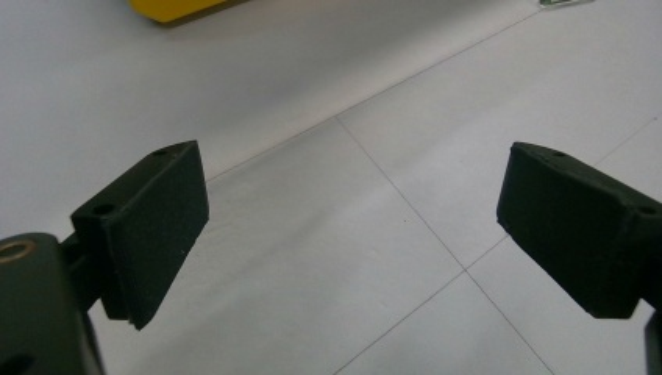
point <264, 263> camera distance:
5.2 in.
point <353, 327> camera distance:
4.9 in.
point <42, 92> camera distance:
6.5 in.
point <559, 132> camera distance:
6.8 in.
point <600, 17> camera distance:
8.6 in.
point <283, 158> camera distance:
6.1 in.
